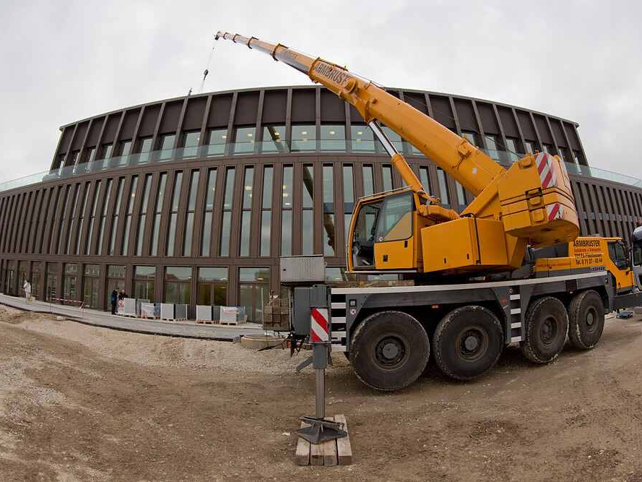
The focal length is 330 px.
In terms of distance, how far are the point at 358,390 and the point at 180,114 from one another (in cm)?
2243

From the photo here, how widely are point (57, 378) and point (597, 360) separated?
10.4 meters

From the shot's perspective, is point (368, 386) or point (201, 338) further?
point (201, 338)

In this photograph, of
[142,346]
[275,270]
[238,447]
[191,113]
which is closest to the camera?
[238,447]

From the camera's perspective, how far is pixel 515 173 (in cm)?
596

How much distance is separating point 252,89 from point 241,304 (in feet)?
46.3

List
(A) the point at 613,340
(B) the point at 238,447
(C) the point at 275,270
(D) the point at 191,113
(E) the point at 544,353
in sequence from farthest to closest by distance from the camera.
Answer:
1. (D) the point at 191,113
2. (C) the point at 275,270
3. (A) the point at 613,340
4. (E) the point at 544,353
5. (B) the point at 238,447

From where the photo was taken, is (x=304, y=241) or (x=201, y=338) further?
(x=304, y=241)

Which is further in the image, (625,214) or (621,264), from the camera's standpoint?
(625,214)

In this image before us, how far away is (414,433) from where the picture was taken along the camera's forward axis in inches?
181

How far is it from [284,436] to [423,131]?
6821 millimetres

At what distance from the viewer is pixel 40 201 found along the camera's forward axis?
27.2 metres

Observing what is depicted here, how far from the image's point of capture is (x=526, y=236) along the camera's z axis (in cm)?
617

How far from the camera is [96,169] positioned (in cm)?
2405

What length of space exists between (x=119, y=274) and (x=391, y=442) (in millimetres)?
21811

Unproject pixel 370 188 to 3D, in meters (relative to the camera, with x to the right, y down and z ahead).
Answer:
(2.92, -3.13, 19.74)

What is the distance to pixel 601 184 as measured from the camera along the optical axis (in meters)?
26.3

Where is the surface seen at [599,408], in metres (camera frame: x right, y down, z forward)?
(3.88, 2.34, 4.61)

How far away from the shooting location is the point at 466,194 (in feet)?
71.5

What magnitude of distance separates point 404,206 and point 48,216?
2974 cm

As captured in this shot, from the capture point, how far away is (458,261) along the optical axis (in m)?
6.10

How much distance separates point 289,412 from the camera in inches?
222

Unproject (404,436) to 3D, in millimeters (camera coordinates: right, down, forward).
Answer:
(1136, 2663, 4548)
